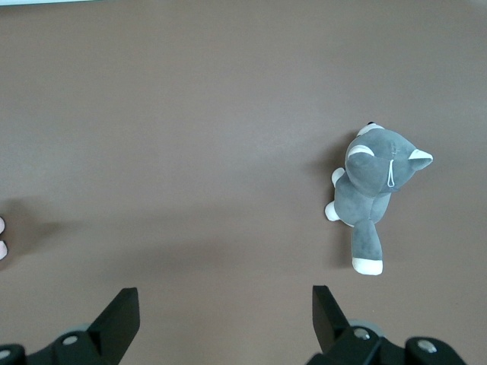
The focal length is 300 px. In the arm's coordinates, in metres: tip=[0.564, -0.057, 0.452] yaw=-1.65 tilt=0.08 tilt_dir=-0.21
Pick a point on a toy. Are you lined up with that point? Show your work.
Toy: pixel (383, 160)
Spot straight below the gripper: (236, 203)
Error right in the image ~ 0.241 m
Error up in the image ~ 0.082 m
Image right, in the arm's axes = (cos(yaw), sin(yaw)) = (cos(-1.65), sin(-1.65)) = (-0.079, -0.997)
Image up, in the arm's axes = (-sin(yaw), cos(yaw)) = (0.997, -0.079)
Move = error right * image right + error up * image up = 0.241 * (-0.079, -0.997) + 0.082 * (0.997, -0.079) = (0.063, -0.247) m
Goal = tip + move = (0.564, -0.057) + (0.063, -0.247) = (0.627, -0.304) m
Length of the move = sqrt(0.063**2 + (-0.247)**2) = 0.255 m
Lined up (within 0.02 m)? 0.255 >= 0.02, so no
